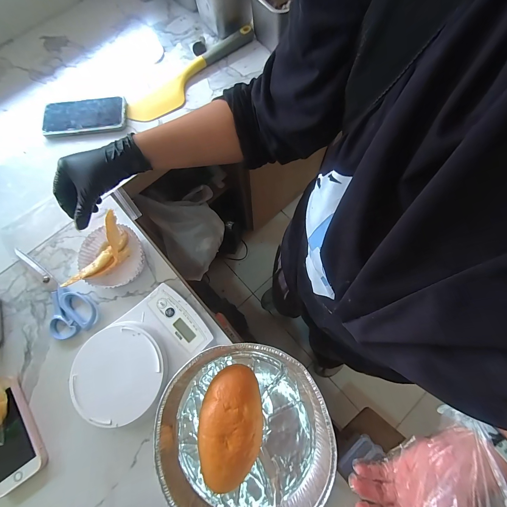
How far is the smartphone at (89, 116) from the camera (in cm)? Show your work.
Opposite edges: (42, 121), (125, 113)
Real size parallel to the image plane: about 16.7 cm
Apparent size = sqrt((125 - 42)^2 + (121 - 113)^2) = 83 px
Focal length: about 260 px
Distance from the camera = focal length * real size / apparent size = 260 * 16.7 / 83 = 52.3 cm
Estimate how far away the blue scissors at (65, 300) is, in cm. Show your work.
Opposite edges: (16, 248), (57, 339)
Real size parallel to the image plane: about 16.3 cm
Apparent size = sqrt((57 - 16)^2 + (339 - 248)^2) = 100 px
Distance from the camera = focal length * real size / apparent size = 260 * 16.3 / 100 = 42.4 cm
